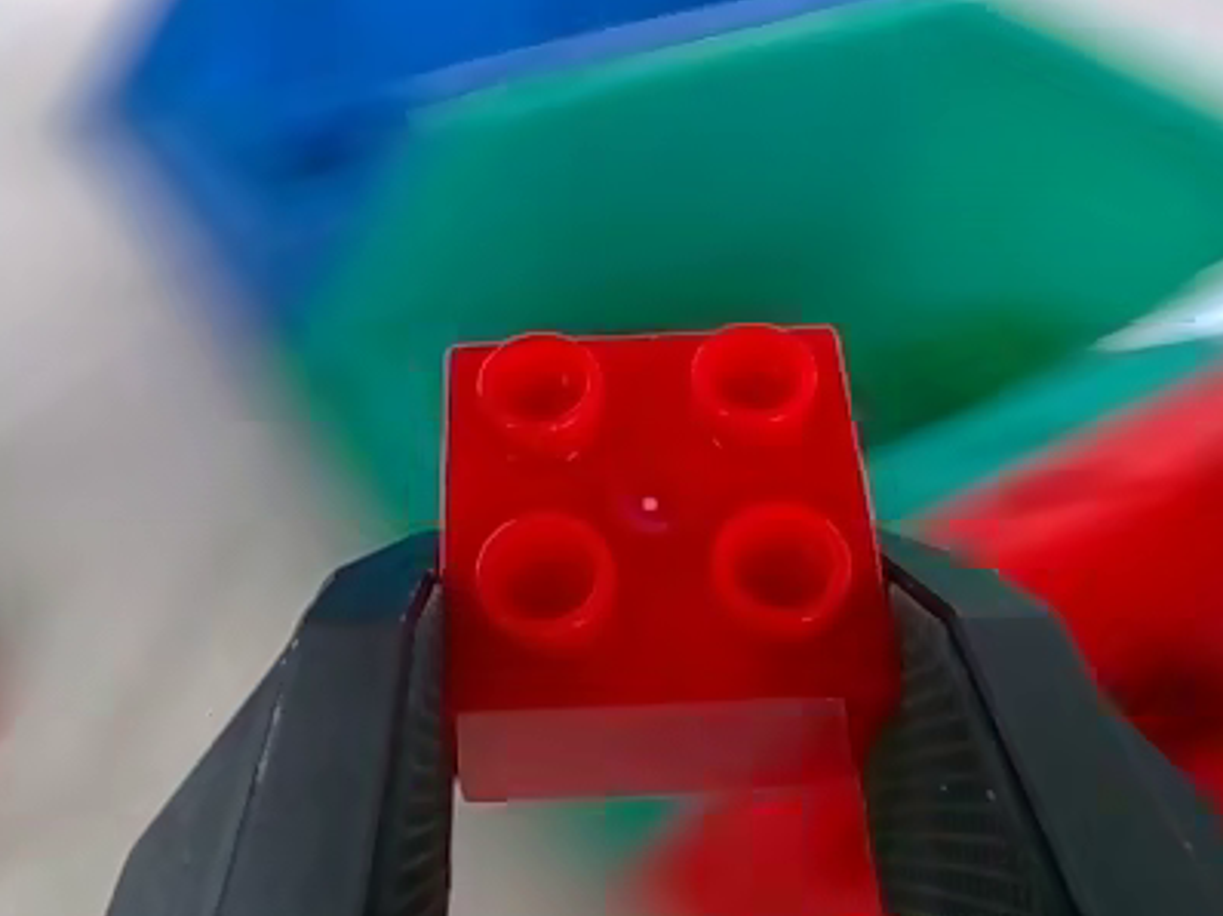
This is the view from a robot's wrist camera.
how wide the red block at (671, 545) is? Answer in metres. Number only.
0.031
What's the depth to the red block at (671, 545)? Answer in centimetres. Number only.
8.8
